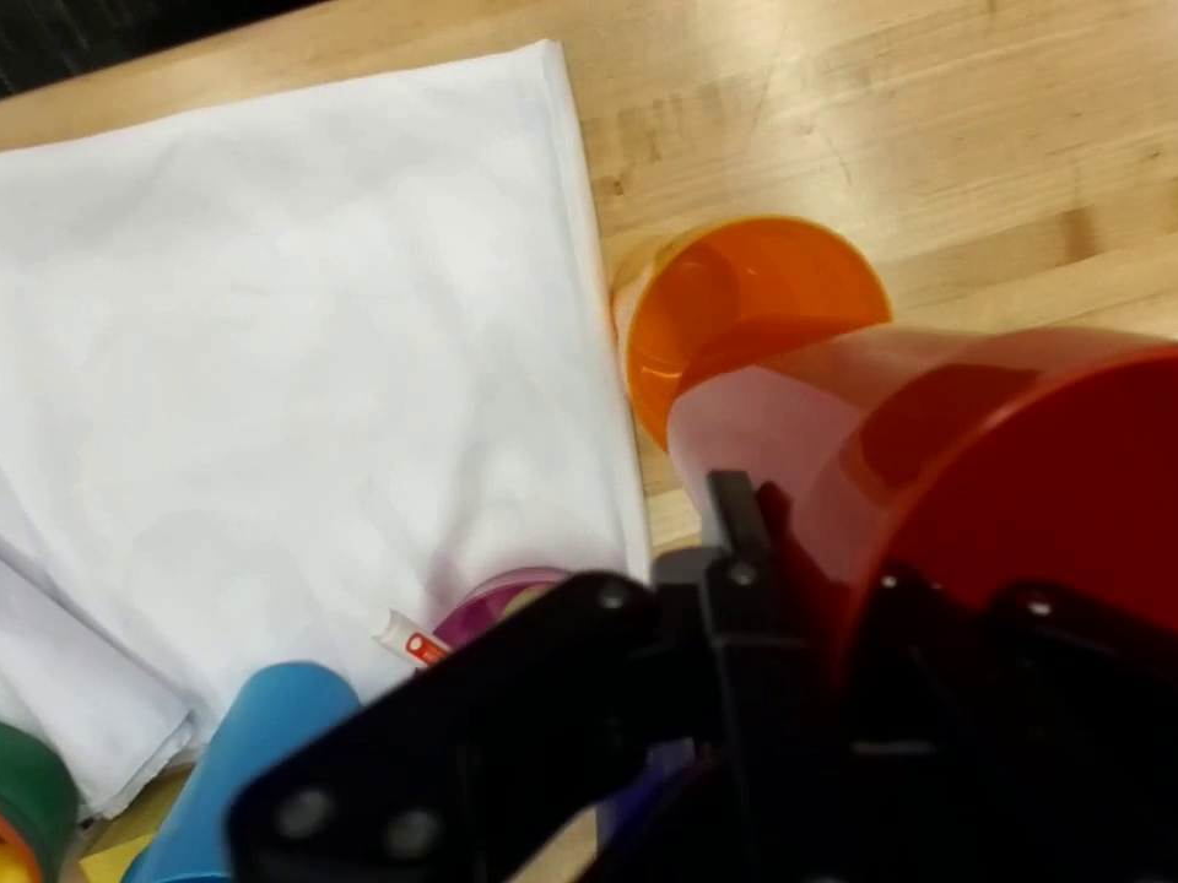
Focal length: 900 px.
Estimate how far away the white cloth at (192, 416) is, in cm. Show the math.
True size ≈ 26.3 cm
Opposite edges: (137, 126), (243, 678)
Size in the image = √((243 − 137)² + (678 − 126)²) = 562 px
Distance = focal length × true size ÷ size in the image = 900 × 26.3 ÷ 562 = 42.1 cm
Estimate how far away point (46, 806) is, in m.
0.424
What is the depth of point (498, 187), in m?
0.404
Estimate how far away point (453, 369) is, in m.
0.425
